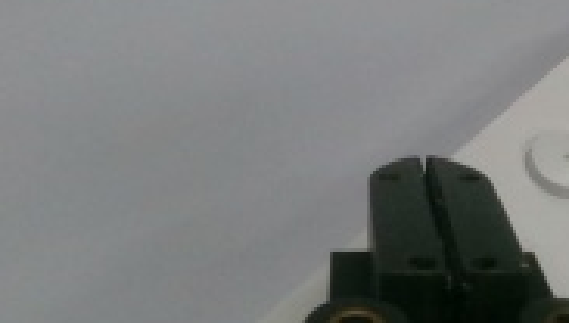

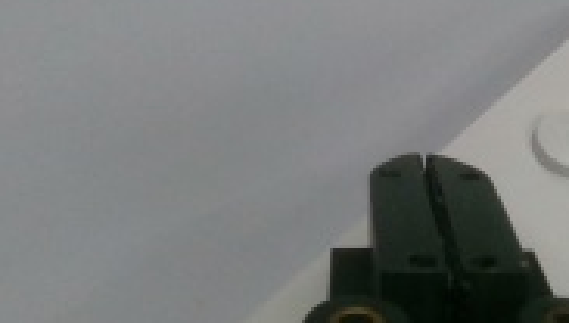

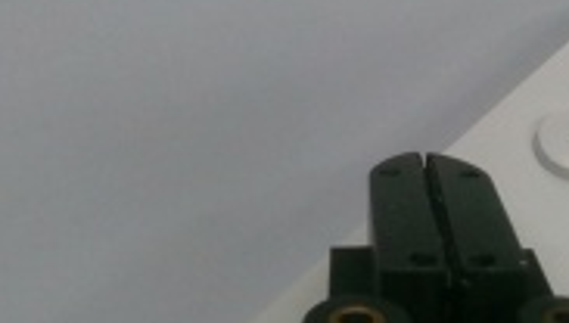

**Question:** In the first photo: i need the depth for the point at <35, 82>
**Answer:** Somewhere near 183 mm.

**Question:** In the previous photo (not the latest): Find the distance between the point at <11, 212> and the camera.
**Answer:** Close to 158 mm.

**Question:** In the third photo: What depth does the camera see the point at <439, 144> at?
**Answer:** I'd estimate 161 mm.

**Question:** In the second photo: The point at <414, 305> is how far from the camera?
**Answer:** The camera is 77 mm from the point at <414, 305>.

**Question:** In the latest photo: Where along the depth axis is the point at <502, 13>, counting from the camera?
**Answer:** The depth is 187 mm.

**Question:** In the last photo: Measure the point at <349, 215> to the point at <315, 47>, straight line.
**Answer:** Straight line: 53 mm.

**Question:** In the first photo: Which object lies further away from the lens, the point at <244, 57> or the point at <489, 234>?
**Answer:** I'd go with the point at <244, 57>.

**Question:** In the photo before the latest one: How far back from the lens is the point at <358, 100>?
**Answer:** I'd estimate 172 mm.

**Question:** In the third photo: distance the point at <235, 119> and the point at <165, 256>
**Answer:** It comes to 40 mm.

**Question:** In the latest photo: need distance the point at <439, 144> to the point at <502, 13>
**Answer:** ~51 mm

